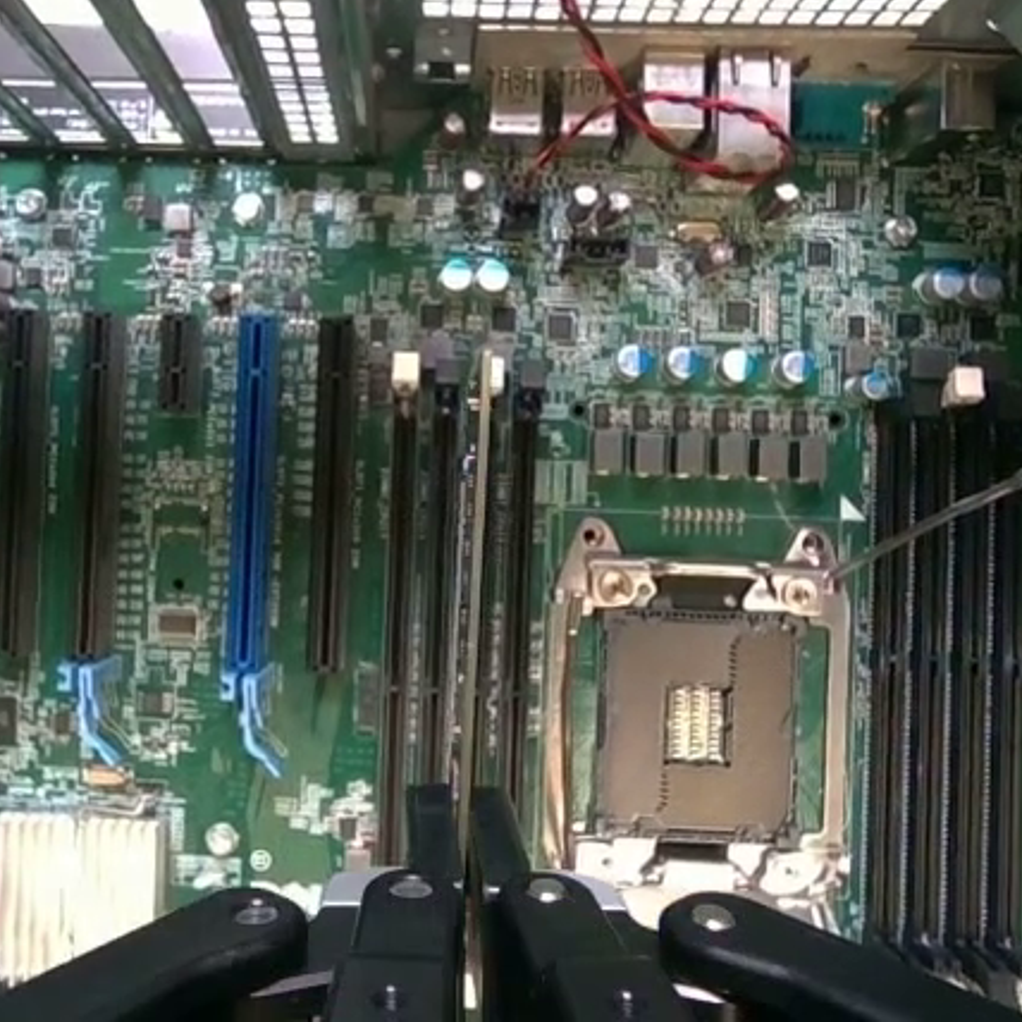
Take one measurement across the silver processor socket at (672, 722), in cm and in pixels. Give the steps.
Real size ≈ 7.7 cm
Edge pixels: (550, 721), (846, 725)
Size in pixels = sqrt((846 - 550)^2 + (725 - 721)^2) = 296 px
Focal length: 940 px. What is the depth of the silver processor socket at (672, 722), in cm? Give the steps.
Distance from the camera = focal length * real size / size in pixels = 940 * 7.7 / 296 = 24.5 cm
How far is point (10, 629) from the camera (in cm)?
23.8
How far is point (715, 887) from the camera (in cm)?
23.5
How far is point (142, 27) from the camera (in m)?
0.181
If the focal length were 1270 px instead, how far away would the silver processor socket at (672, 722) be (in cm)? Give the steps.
Distance from the camera = focal length * real size / size in pixels = 1270 * 7.7 / 296 = 33.0 cm
